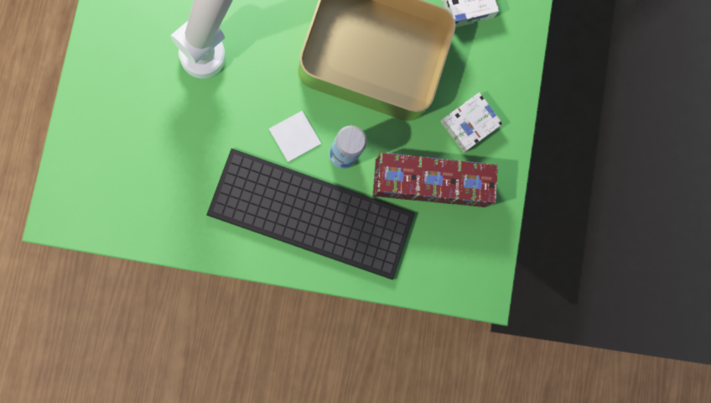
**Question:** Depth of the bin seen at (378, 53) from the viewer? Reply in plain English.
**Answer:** Measured from the camera, the bin seen at (378, 53) is 1.4 m away.

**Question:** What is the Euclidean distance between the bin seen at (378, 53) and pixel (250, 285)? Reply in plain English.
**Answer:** The segment joining the bin seen at (378, 53) and pixel (250, 285) has a length of 1.0 m.

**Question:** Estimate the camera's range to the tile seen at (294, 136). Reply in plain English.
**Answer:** From the viewpoint of this photo, the tile seen at (294, 136) is 1.4 m away.

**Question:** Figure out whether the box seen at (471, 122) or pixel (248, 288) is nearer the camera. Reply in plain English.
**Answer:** Of the two, pixel (248, 288) and the box seen at (471, 122), the one nearest the camera is the box seen at (471, 122).

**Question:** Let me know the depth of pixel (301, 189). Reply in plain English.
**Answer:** Seen from the camera, pixel (301, 189) lies at a depth of 1.4 m.

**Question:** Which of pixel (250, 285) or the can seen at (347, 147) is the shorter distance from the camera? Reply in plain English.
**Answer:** The nearer to the camera, of pixel (250, 285) and the can seen at (347, 147), is the can seen at (347, 147).

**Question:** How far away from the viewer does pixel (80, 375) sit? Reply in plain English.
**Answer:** Pixel (80, 375) appears at a camera distance of 2.2 m.

